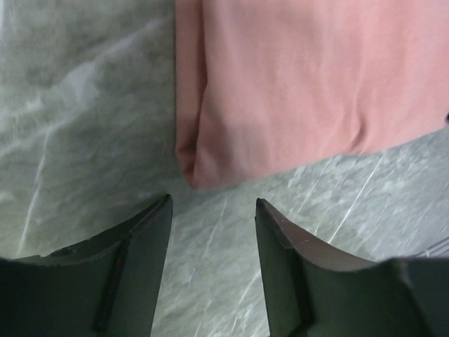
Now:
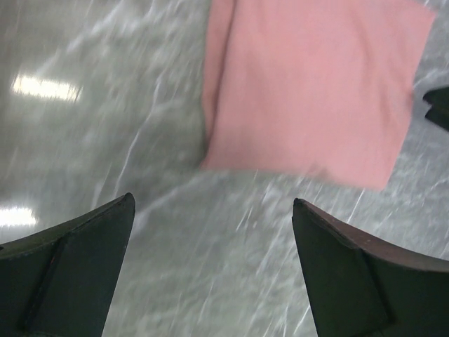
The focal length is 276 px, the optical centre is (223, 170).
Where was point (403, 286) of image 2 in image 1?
on the gripper
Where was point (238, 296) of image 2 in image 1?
hidden
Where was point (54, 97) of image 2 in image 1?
out of view
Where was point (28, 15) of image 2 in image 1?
out of view
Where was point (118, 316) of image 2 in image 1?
hidden
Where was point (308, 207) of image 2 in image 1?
on the gripper
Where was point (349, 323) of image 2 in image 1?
on the gripper
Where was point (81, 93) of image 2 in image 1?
out of view
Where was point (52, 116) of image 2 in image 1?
out of view
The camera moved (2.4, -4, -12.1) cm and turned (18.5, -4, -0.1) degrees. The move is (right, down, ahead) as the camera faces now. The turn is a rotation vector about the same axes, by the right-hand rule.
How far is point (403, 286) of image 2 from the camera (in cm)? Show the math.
In image 1: it moves with the camera, so can't triangulate
Depth ≈ 5.6 cm
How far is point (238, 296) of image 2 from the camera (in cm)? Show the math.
In image 1: hidden, so can't triangulate
Depth ≈ 30.0 cm
